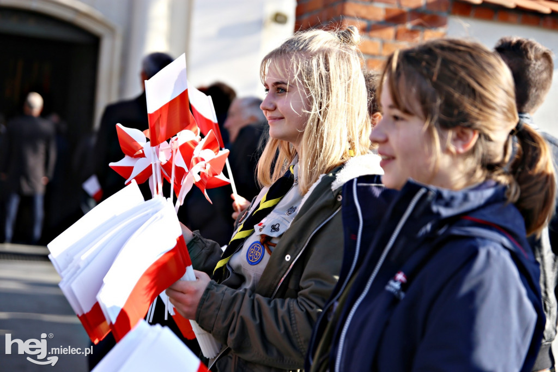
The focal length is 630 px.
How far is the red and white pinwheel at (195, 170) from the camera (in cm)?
228.1
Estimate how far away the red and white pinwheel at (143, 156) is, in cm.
231.2
